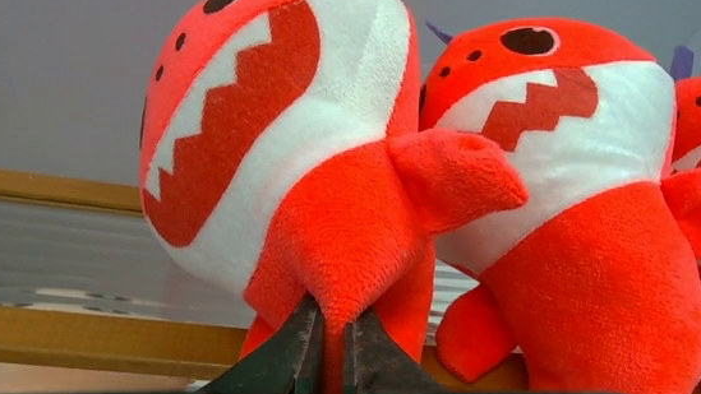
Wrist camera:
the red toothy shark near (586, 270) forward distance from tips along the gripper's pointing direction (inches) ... 0.5
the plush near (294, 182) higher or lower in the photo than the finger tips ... higher
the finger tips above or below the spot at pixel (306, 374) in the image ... above
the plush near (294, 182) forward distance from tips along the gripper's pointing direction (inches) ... 0.8
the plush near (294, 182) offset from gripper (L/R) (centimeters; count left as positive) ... 1.2
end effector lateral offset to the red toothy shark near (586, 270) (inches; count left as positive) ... -3.1
